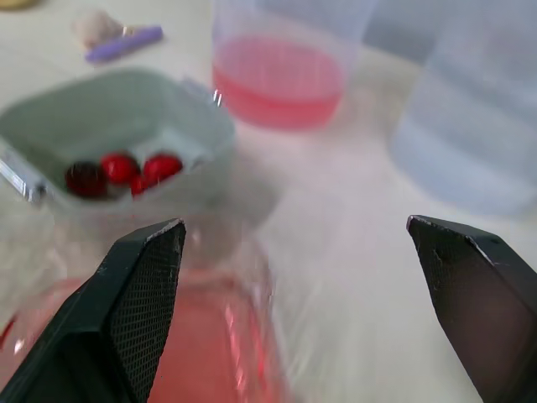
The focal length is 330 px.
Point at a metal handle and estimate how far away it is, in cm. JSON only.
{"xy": [21, 176], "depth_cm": 21.5}
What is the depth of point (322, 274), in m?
0.259
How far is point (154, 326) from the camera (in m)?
0.073
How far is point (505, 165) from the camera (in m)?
0.284
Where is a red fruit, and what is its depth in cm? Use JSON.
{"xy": [120, 167], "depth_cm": 28.3}
